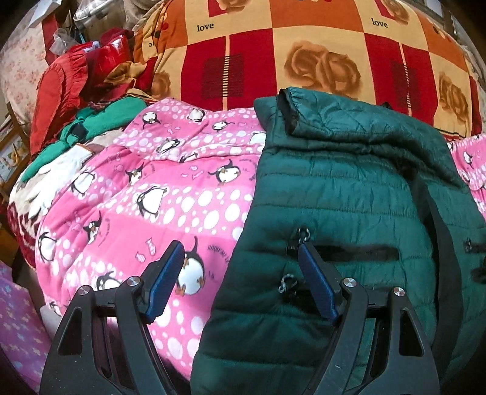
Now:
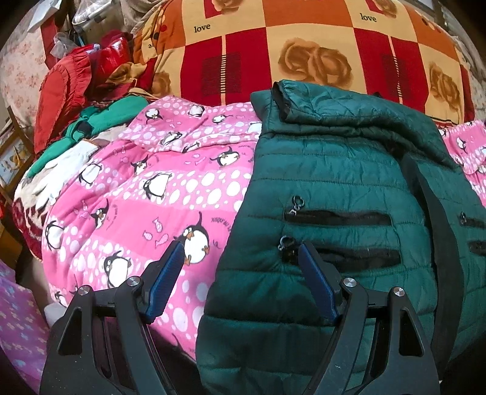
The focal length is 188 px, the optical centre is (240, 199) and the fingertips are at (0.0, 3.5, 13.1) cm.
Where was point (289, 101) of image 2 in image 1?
[297, 113]
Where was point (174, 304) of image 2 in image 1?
[168, 333]
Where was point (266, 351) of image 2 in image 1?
[261, 388]
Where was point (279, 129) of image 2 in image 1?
[285, 144]
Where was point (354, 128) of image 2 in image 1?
[365, 146]
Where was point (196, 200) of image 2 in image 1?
[192, 222]
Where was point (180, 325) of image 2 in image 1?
[175, 353]
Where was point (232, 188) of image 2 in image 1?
[231, 211]
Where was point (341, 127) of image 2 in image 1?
[351, 144]
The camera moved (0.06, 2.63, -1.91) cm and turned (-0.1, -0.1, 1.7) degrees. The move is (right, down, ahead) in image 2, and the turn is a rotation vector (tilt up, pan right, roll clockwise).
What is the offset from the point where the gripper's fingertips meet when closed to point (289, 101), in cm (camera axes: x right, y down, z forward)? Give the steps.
In image 1: (297, 113)
Lens distortion: too large to triangulate
Depth by eye ≈ 23.8 cm
Right of the camera ≈ 7.0 cm
Down from the camera ≈ -14.1 cm
From the fingertips = (right, down, depth) − fingertips = (7.0, -14.1, 23.8) − (0.0, 3.5, 13.1) = (7.0, -17.6, 10.7) cm
Between the fingers? no
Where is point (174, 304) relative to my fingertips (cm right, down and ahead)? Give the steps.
In image 1: (168, 333)
Lens distortion: too large to triangulate
Depth by eye ≈ 15.1 cm
Right of the camera ≈ -6.4 cm
Down from the camera ≈ 10.0 cm
From the fingertips = (right, down, depth) − fingertips = (-6.4, 10.0, 15.1) − (0.0, 3.5, 13.1) = (-6.4, 6.5, 2.0) cm
Between the fingers? no
